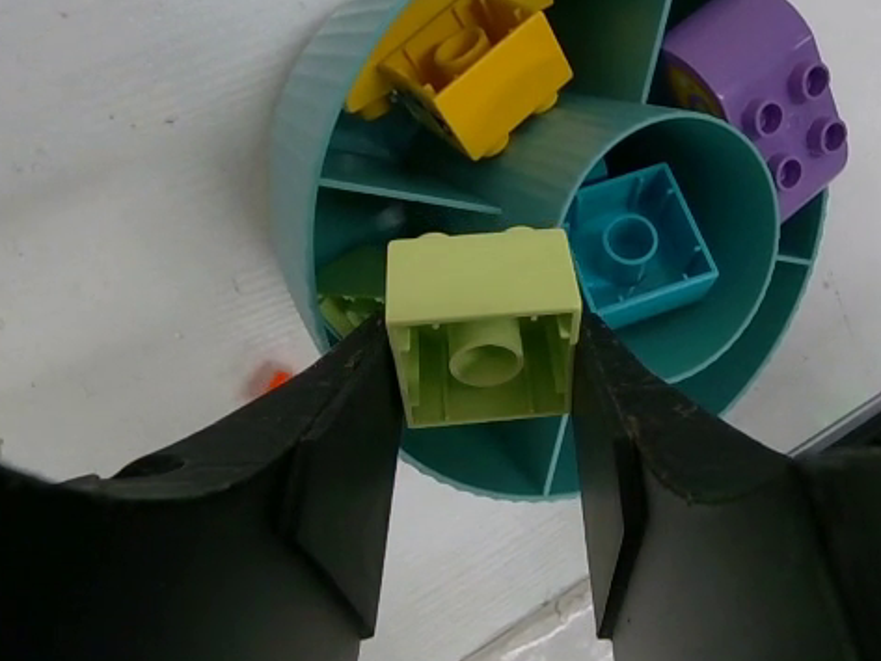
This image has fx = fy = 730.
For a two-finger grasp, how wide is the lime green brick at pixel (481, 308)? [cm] 3.3
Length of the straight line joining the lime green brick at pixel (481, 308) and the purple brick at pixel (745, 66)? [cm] 9.2
